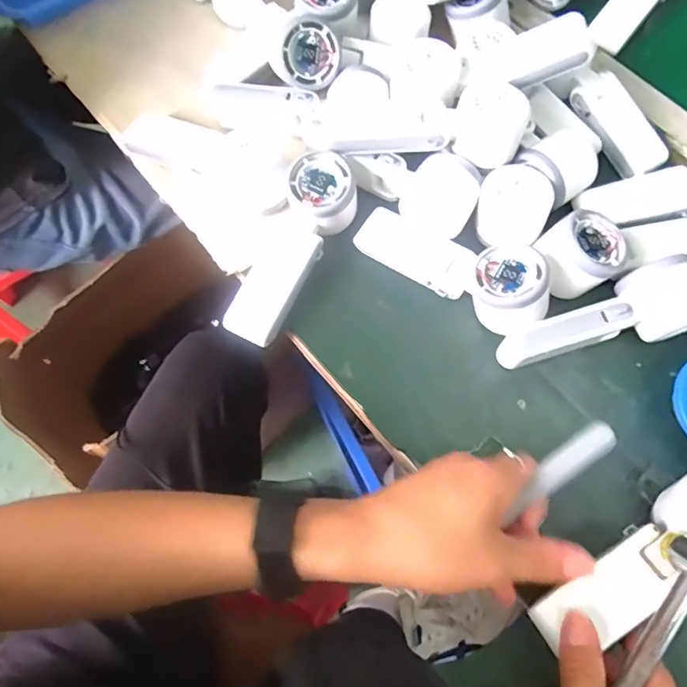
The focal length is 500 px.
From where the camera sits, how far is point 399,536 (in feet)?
0.903

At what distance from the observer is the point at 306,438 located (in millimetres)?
1107

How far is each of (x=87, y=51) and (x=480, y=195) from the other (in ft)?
1.507

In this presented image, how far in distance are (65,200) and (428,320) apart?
0.566 m

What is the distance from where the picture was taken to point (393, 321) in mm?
426

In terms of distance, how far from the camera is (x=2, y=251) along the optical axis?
2.360 feet

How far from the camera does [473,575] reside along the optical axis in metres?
0.277

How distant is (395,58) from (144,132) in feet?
0.819

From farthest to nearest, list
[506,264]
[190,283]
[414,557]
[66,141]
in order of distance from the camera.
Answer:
[190,283] → [66,141] → [506,264] → [414,557]

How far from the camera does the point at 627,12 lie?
51.8 centimetres

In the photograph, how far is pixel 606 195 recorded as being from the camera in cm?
44.1

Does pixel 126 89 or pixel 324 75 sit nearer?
pixel 324 75

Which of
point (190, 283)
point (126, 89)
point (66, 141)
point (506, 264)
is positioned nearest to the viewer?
point (506, 264)

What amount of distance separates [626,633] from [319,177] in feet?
1.262

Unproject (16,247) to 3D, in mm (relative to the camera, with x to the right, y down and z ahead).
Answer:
(-458, -135, 718)

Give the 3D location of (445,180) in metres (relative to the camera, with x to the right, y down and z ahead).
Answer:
(0.088, -0.141, 0.425)

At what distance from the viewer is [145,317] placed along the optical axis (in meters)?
1.103

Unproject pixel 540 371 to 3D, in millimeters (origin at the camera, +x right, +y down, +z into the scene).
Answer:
(160, 23, 401)

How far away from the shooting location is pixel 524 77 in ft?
1.346

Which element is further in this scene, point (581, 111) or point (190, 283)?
point (190, 283)

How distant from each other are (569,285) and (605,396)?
9.2cm

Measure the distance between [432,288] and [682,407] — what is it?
0.208 metres

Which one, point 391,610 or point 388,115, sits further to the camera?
point 391,610
